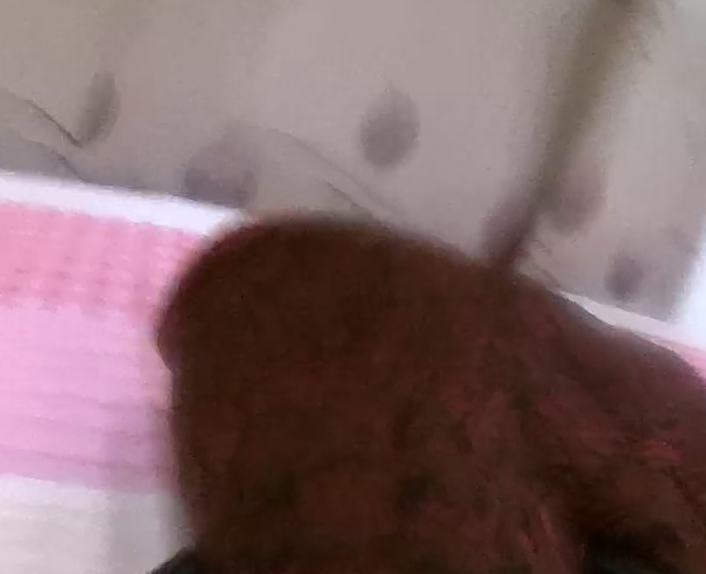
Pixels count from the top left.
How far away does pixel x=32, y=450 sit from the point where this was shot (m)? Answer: 0.228 meters.
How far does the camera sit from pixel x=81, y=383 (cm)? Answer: 28.0 centimeters.
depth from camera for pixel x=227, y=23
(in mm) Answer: 508 millimeters.
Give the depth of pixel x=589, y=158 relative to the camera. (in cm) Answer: 58.6 centimeters.
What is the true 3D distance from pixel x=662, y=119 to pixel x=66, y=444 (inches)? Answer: 24.6 inches.
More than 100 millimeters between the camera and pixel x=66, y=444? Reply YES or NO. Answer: YES.
